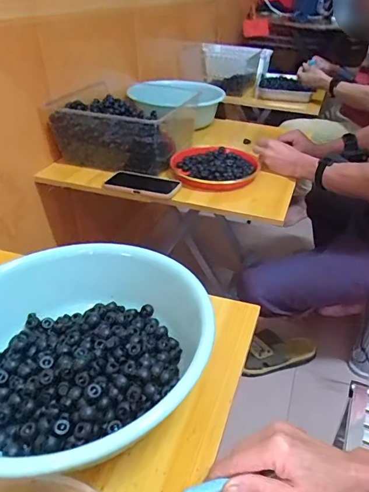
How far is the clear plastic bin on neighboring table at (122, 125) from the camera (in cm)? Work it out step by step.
Edges: (44, 107), (193, 132)
Physical size ≈ 38.4 cm
Size in pixels = √((193 − 44)² + (132 − 107)²) = 151 px
Focal length ≈ 390 px
Distance from the camera = focal length × physical size / size in pixels = 390 × 38.4 / 151 = 99.2 cm
